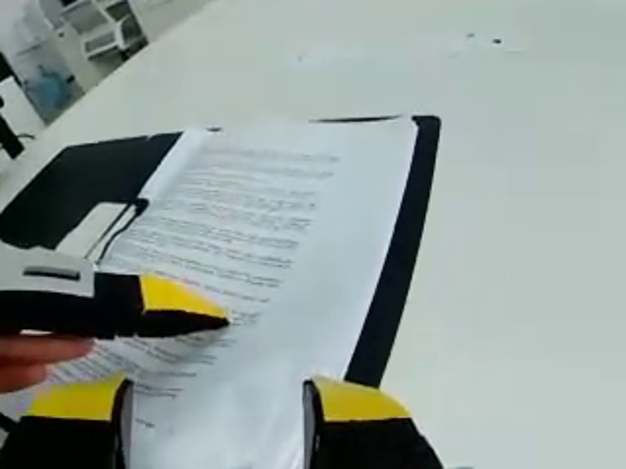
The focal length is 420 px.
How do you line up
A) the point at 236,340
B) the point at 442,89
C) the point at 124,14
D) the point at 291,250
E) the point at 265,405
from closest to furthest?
1. the point at 265,405
2. the point at 236,340
3. the point at 291,250
4. the point at 442,89
5. the point at 124,14

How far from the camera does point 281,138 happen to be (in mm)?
319

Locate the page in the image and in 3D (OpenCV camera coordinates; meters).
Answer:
(271, 218), at (-0.025, -0.010, 0.255)

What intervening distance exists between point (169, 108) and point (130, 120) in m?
0.063

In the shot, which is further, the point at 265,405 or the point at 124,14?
the point at 124,14

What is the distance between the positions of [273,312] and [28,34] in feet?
14.338

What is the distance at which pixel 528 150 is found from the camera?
24.6 cm

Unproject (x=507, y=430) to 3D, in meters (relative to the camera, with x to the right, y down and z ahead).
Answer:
(0.082, 0.077, 0.141)

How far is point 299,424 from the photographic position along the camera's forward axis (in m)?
0.155

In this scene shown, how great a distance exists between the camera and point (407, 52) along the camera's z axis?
393 millimetres

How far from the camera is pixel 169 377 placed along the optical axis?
0.186m

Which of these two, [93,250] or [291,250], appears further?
[93,250]

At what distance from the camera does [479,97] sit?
302mm

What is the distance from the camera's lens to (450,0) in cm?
47.7

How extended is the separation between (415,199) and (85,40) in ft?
11.357

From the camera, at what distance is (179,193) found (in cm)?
30.3

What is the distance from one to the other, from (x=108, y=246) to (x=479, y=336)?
0.253 meters

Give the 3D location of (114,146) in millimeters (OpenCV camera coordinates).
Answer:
(-229, -104, 438)
